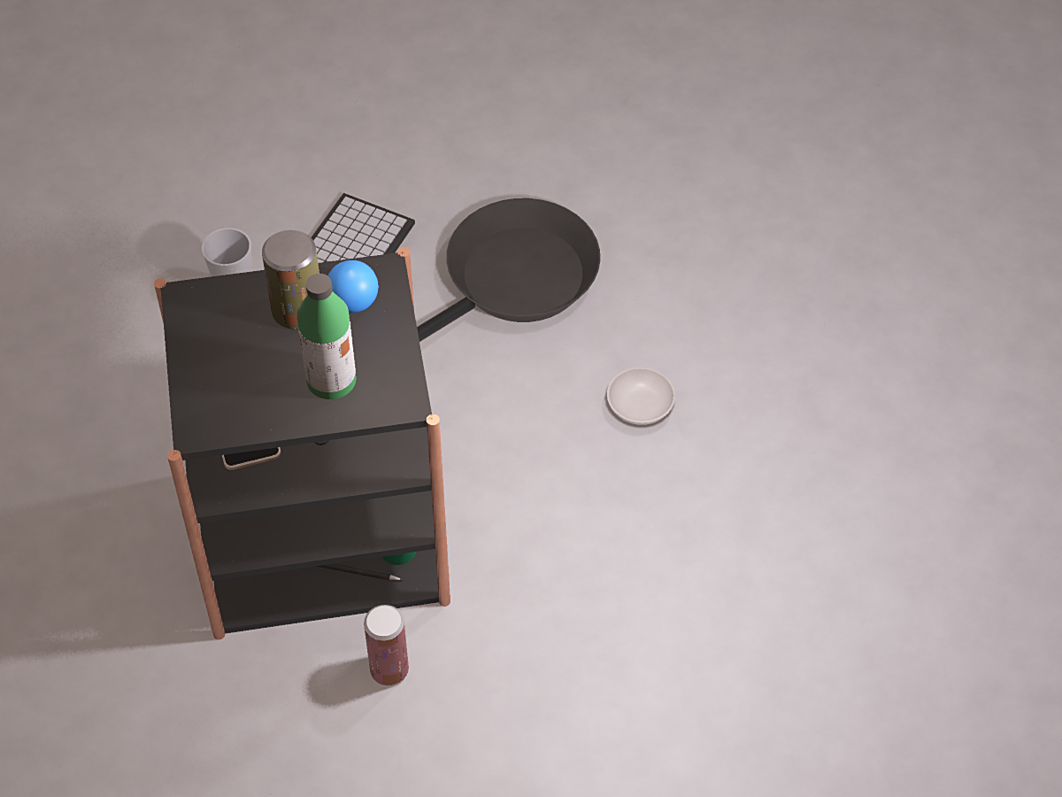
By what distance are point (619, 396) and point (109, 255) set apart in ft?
2.782

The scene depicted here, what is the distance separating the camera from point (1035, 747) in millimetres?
2661

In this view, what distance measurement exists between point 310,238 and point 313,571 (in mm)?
566

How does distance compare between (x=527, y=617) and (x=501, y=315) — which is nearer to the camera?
(x=527, y=617)

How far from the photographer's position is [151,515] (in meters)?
2.873

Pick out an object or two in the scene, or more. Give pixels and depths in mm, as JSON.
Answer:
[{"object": "bowl", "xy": [641, 395], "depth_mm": 2996}]

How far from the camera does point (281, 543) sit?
2664mm

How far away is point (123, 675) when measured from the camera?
107.16 inches

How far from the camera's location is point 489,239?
3175 millimetres

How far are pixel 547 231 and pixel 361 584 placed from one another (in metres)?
0.707

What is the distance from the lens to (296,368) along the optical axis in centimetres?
248.0

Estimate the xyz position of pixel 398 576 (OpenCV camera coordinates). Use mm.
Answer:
(-185, 250, 2798)

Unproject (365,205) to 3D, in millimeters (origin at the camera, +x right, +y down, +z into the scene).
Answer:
(-264, -308, 3199)

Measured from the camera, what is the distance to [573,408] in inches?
117.55

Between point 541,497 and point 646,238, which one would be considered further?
point 646,238

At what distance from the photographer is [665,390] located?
298.8 centimetres

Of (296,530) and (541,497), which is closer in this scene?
(296,530)

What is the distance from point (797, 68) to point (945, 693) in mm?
1194
